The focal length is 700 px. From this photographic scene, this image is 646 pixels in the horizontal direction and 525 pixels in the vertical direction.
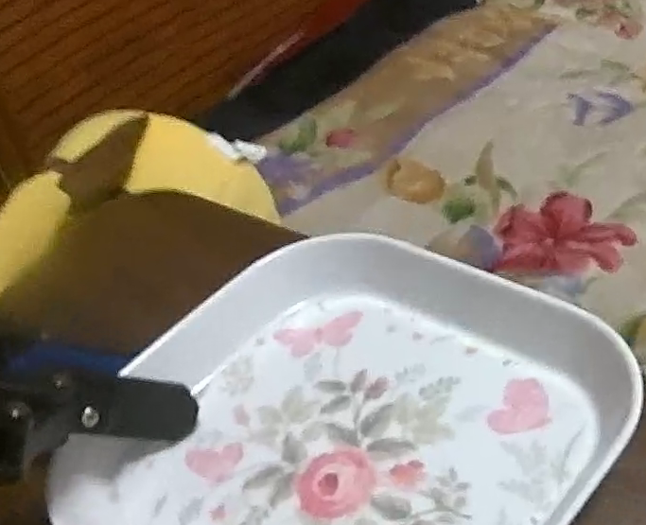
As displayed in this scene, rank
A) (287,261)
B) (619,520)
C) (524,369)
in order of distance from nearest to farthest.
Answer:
1. (619,520)
2. (524,369)
3. (287,261)

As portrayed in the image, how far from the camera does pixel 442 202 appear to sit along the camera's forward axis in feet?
2.448

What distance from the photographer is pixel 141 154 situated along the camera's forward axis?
55.7 centimetres

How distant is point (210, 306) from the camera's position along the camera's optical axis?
222 mm

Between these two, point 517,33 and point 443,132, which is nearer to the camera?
point 443,132

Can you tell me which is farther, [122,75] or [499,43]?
[499,43]

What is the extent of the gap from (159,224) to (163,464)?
0.178 meters

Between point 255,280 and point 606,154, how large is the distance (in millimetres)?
655

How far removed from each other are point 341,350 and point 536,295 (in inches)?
2.46

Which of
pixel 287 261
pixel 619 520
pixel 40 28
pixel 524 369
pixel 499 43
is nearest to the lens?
pixel 619 520

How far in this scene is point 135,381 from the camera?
0.206m

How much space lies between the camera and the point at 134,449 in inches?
8.19

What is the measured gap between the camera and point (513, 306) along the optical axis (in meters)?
0.196

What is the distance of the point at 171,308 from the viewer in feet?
0.989

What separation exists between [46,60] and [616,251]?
692 millimetres

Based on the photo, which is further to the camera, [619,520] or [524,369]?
[524,369]

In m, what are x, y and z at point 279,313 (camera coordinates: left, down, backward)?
(0.015, 0.017, -0.234)

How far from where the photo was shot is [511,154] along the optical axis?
2.588 feet

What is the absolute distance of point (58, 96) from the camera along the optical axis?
0.821 metres

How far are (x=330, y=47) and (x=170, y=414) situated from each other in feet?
2.860

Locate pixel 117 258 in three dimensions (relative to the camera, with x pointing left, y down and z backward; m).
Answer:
(0.105, -0.005, -0.346)

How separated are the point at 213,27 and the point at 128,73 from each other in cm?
14.6

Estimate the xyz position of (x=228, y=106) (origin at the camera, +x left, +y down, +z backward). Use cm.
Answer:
(13.7, -21.8, -95.5)
